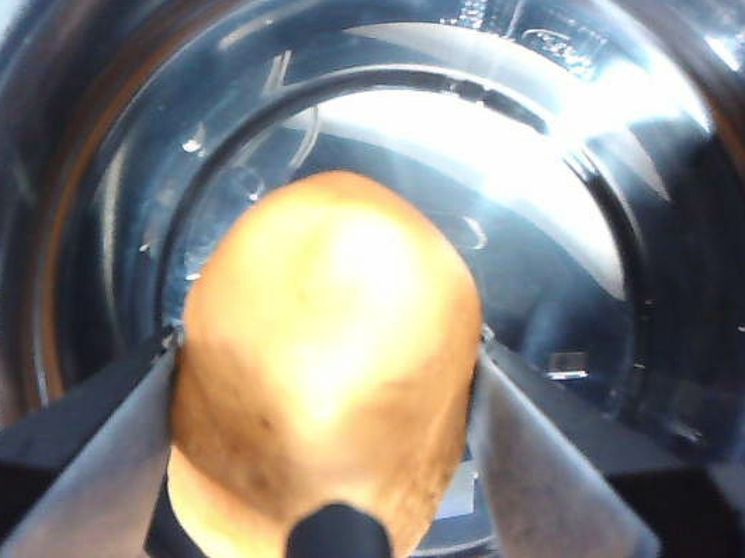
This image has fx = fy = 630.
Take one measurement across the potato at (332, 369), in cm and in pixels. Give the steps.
Actual span ≈ 5.4 cm
Endpoints: (176, 355), (470, 382)
Apparent span = √((470 − 176)² + (382 − 355)²) = 295 px
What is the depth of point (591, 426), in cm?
9.2
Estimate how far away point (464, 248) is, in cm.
19.5
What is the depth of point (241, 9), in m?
0.161
